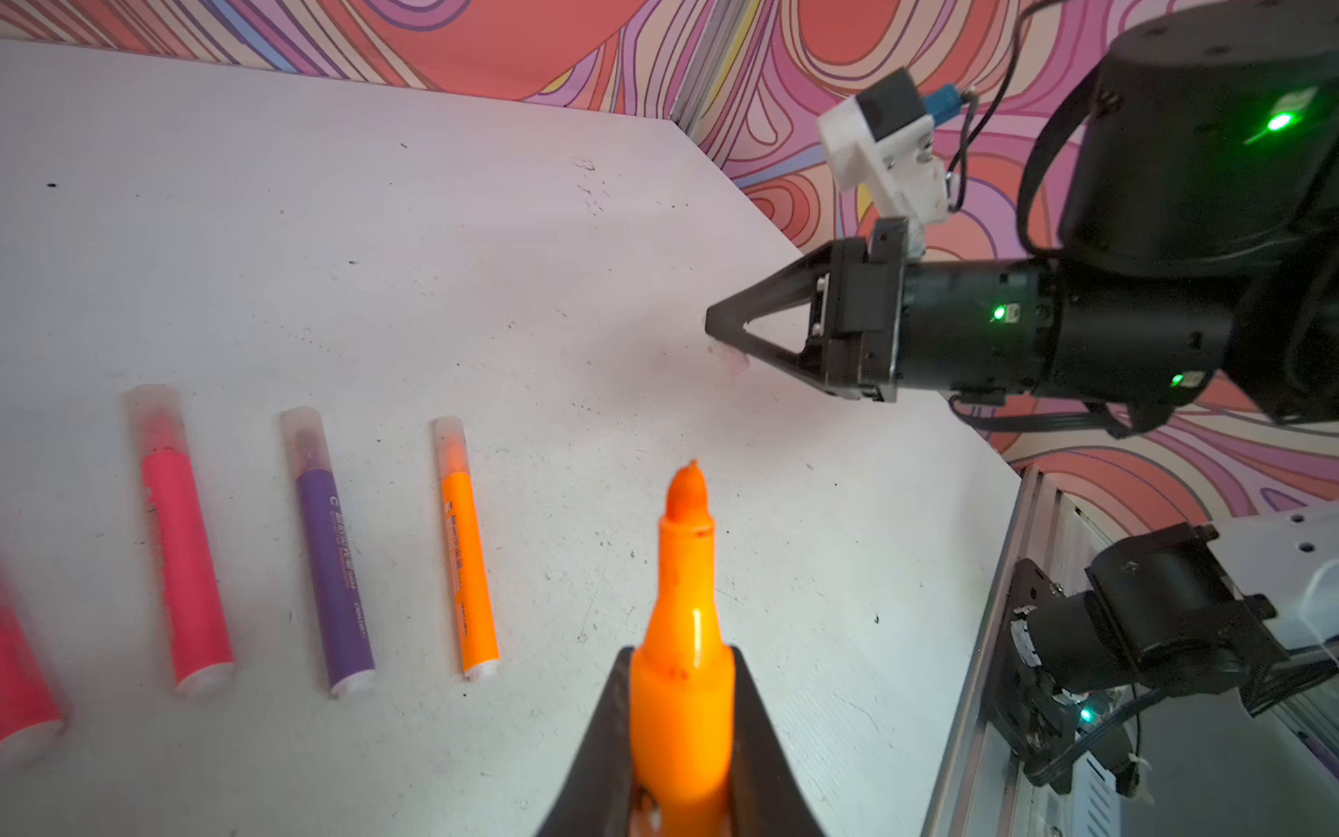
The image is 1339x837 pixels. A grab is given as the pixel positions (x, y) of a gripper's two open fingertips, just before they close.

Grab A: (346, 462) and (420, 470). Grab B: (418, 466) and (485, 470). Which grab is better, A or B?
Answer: B

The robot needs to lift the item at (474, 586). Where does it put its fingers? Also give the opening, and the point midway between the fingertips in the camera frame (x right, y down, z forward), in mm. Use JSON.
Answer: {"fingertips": [[392, 493], [516, 508]], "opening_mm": 62, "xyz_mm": [-117, 46, 256]}

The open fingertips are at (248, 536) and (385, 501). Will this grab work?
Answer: Yes

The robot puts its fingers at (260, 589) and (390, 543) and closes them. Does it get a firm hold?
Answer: Yes

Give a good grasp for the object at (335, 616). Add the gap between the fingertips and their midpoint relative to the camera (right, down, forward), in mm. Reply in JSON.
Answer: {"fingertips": [[272, 552], [372, 525]], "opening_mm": 38, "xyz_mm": [-162, 56, 218]}

